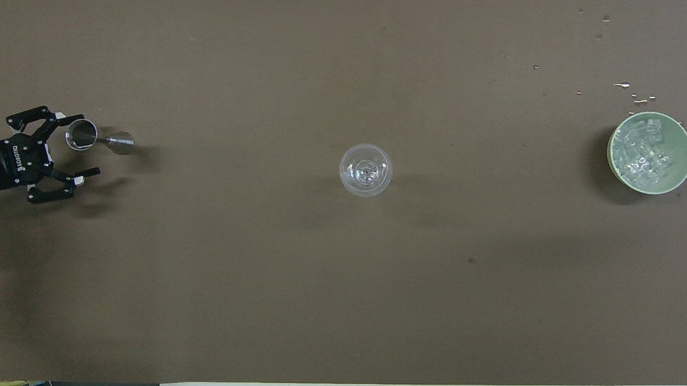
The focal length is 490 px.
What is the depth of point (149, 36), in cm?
87.7
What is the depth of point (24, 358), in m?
0.812
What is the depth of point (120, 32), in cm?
87.8
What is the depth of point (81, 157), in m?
0.848
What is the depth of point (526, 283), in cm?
83.2
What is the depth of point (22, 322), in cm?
81.7
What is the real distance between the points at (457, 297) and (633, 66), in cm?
51.0
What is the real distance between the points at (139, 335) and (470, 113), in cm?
66.7
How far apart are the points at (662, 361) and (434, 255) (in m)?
0.413
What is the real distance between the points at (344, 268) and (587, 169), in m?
0.449
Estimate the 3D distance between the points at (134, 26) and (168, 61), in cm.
9.1
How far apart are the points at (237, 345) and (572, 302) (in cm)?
56.3
